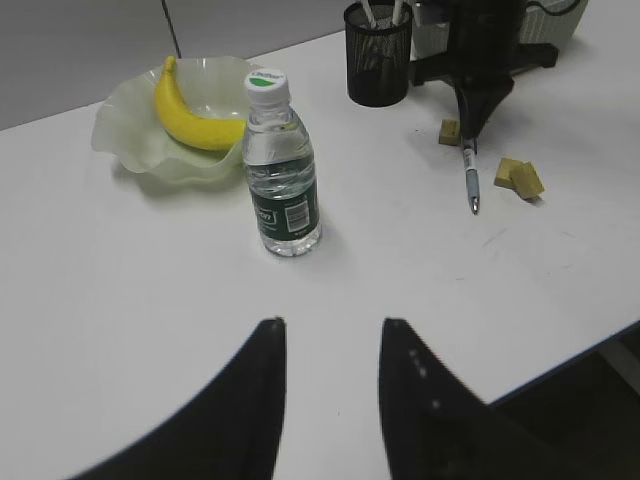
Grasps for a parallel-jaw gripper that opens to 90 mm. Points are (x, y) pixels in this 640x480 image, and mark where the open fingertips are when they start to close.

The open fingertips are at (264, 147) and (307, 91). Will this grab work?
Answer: Yes

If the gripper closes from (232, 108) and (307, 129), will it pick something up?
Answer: Yes

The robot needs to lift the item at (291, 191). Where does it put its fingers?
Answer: [[236, 125], [308, 114]]

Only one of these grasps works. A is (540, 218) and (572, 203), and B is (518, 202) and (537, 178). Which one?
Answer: B

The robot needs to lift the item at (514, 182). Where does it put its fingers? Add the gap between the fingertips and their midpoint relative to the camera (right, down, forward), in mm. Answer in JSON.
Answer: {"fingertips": [[498, 195], [535, 162]], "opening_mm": 66, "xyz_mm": [196, -43, 494]}

